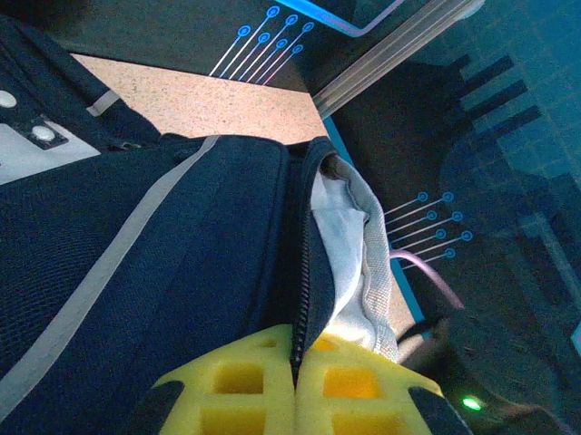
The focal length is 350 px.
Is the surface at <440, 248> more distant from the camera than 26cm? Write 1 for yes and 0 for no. 1
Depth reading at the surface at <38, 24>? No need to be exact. 32cm
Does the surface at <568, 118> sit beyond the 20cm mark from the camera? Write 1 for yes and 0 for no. 1
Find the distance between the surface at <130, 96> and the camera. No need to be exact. 39cm
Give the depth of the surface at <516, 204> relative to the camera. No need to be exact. 55cm
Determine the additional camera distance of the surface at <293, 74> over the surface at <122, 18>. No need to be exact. 24cm
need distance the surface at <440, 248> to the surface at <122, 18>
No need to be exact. 58cm
